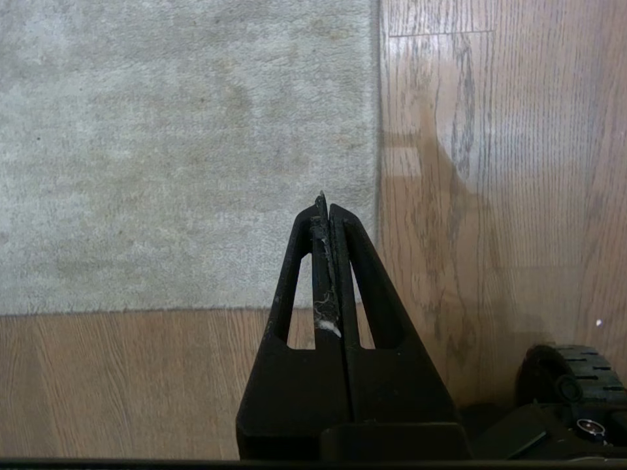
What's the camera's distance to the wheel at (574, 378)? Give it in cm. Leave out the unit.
47.5

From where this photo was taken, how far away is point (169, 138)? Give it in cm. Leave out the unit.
52.9

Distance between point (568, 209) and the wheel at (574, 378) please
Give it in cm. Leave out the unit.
21.8

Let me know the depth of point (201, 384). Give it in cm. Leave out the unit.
60.1

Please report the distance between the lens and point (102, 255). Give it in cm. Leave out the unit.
55.5

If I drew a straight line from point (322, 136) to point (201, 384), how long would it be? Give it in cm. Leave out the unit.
39.0

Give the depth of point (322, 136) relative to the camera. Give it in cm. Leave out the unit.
53.1

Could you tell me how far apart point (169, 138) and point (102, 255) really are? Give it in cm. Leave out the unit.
18.6

